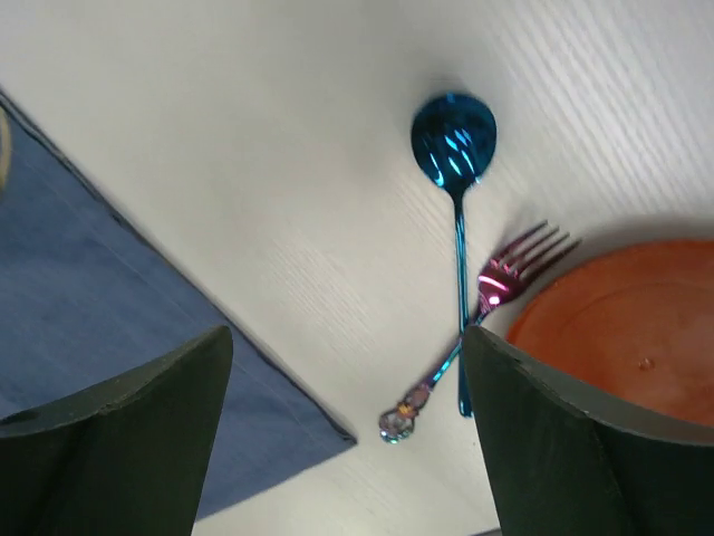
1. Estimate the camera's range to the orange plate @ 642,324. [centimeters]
23.8 cm.
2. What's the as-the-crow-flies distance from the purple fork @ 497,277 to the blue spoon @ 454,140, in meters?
Looks like 0.086 m.
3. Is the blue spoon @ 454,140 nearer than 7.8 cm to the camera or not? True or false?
false
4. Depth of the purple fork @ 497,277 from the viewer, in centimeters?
24.2 cm.
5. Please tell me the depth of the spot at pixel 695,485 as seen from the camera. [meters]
Somewhere near 0.051 m.
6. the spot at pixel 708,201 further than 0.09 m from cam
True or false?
true
